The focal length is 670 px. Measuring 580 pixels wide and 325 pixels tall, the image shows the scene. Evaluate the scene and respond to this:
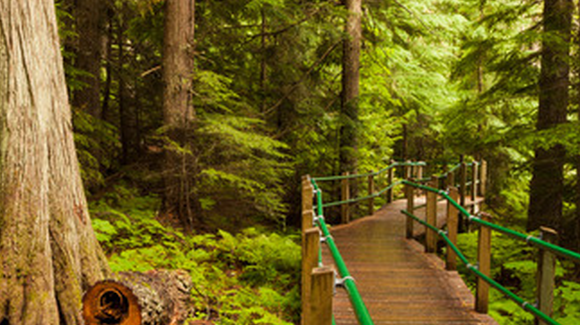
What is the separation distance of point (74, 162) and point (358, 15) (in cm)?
1042

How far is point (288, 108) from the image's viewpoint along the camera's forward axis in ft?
55.6

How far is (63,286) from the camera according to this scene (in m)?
6.20

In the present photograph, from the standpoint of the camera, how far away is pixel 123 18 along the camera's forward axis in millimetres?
17163

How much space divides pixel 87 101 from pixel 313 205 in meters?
8.71

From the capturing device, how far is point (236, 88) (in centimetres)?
1707

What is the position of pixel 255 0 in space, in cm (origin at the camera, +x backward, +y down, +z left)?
(-1478, -353, 81)

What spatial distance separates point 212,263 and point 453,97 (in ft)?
64.4

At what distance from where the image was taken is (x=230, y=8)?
15164 mm

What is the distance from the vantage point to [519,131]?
11251 millimetres

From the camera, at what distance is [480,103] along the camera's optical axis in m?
13.5

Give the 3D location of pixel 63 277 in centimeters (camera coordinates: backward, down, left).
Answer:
(-621, 110, 218)

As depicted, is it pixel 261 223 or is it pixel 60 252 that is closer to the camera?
pixel 60 252

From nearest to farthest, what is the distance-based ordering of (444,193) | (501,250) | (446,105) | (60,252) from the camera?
(60,252) < (444,193) < (501,250) < (446,105)

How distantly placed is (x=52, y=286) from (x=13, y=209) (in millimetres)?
825

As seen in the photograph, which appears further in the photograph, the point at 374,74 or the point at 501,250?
the point at 374,74

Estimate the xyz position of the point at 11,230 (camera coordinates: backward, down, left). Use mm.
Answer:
(-5932, 634, 2584)

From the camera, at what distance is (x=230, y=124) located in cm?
1260

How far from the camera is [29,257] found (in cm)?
598

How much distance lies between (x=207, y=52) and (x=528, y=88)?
280 inches

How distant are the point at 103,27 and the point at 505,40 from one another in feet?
32.1

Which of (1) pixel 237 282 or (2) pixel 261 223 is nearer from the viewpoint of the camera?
(1) pixel 237 282

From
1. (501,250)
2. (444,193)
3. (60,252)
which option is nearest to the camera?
(60,252)
